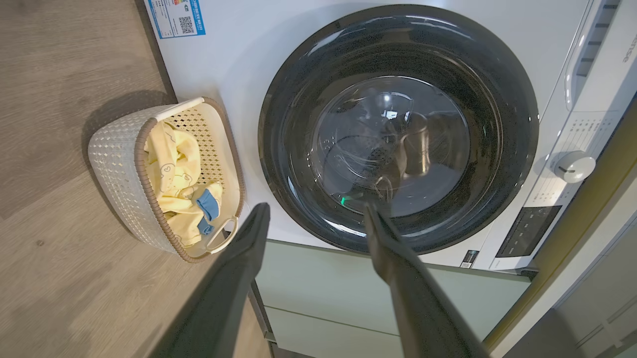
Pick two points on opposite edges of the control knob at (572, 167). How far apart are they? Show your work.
Actual size ~ 5.6 cm
Edges: (564, 180), (583, 152)
Size in pixels = sqrt((583 - 564)**2 + (180 - 152)**2) = 34 px
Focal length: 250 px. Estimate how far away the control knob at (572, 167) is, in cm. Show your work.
Distance = focal length * actual size / size in pixels = 250 * 5.6 / 34 = 41.2 cm
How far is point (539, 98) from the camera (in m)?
0.368
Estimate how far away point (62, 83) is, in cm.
35.1
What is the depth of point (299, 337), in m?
1.077
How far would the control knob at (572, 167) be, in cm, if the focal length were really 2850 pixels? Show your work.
Distance = focal length * actual size / size in pixels = 2850 * 5.6 / 34 = 469.4 cm
